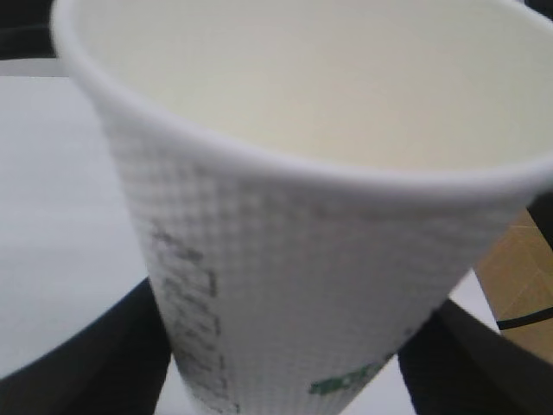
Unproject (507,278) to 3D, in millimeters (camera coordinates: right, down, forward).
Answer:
(639, 236, 1186)

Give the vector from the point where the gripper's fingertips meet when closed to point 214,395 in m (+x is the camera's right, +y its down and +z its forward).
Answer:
(-0.018, 0.013, -0.017)

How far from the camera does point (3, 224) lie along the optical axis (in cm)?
33.4

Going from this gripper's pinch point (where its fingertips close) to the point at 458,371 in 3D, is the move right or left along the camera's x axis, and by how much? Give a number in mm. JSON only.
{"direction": "right", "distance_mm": 33}

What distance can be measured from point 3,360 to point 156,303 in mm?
197

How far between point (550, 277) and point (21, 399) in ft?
4.562

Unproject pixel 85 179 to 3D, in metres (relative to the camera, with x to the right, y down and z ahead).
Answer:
(-0.173, -0.013, 0.389)

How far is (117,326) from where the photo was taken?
0.090 meters

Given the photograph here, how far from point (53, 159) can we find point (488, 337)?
1.388ft

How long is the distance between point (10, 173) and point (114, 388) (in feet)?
1.248

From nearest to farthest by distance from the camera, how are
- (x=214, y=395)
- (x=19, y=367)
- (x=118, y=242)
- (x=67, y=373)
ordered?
(x=67, y=373) < (x=214, y=395) < (x=19, y=367) < (x=118, y=242)

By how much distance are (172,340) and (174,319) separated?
0.016m

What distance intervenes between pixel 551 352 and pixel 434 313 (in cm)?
104.1

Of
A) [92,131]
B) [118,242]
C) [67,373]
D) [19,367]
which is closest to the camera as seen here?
[67,373]

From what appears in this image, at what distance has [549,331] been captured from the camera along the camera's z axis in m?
0.953

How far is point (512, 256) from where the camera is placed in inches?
49.47

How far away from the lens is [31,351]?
0.246 metres

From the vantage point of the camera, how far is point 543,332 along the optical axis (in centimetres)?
95.1

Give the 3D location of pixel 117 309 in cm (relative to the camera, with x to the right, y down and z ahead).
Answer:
(-3.6, 2.6, 9.7)

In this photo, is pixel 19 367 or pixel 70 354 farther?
pixel 19 367

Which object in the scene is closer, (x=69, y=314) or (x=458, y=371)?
(x=458, y=371)

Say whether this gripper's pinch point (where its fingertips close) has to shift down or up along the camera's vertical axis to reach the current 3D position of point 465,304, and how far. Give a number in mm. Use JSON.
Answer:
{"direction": "down", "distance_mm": 37}

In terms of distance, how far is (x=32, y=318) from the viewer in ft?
0.869

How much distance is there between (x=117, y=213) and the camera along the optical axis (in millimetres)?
350

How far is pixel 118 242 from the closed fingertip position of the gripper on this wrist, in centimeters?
23.6

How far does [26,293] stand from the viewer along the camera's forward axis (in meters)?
0.280

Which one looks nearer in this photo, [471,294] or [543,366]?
[543,366]
